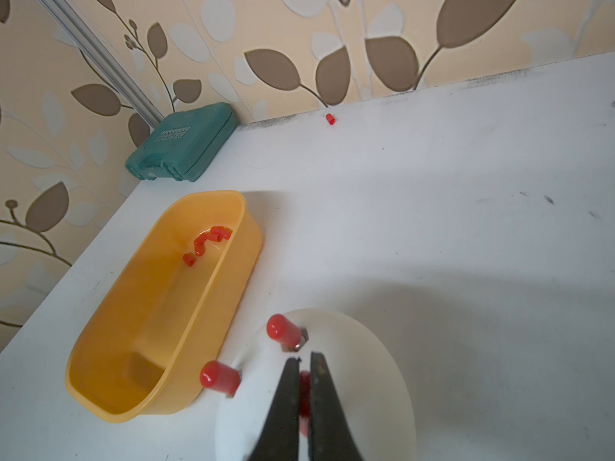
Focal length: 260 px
Input: Guess how far pixel (230, 244) is from the lens. Give it in centimeters. Number only.
Output: 28.7
Input: distance from camera to pixel (245, 44), in centimeters? Number only.
Output: 47.2
Input: Which of pixel (536, 294) and pixel (13, 263) is at the greater distance from the camera?
Output: pixel (13, 263)
